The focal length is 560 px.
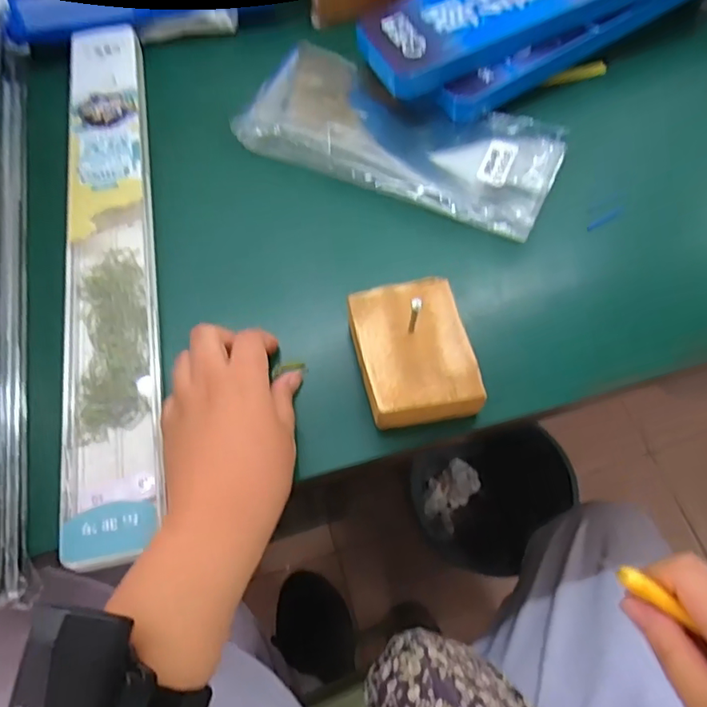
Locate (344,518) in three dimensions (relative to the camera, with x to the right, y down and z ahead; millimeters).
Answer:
(-16, 294, 995)

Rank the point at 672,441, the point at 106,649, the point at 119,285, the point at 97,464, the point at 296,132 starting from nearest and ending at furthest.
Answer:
the point at 106,649, the point at 97,464, the point at 119,285, the point at 296,132, the point at 672,441

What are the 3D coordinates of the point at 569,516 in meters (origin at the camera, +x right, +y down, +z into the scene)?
(0.224, 0.169, 0.580)

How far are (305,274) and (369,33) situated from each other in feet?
0.696

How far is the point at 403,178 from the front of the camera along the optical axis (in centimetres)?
42.3

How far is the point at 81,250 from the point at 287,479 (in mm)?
236

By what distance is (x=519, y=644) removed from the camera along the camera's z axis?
45.2cm

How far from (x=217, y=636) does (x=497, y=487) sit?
0.789 meters

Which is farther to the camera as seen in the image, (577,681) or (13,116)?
(13,116)

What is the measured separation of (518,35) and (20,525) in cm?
50.2

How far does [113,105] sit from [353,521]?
29.60 inches

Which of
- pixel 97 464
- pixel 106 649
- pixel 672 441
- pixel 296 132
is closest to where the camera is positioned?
pixel 106 649

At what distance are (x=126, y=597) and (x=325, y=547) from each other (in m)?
0.768

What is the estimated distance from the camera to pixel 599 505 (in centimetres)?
59.1

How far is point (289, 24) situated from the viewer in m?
0.544

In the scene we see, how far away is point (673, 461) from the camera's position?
1237 millimetres

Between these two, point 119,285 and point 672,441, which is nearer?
point 119,285

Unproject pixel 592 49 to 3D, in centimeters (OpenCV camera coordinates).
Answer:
(20.5, -26.1, 48.1)

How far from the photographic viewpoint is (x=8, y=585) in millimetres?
302

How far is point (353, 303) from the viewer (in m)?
0.362

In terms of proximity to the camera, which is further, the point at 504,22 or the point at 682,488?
the point at 682,488

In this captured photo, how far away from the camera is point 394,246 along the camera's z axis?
1.483 feet

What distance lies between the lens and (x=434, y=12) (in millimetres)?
464
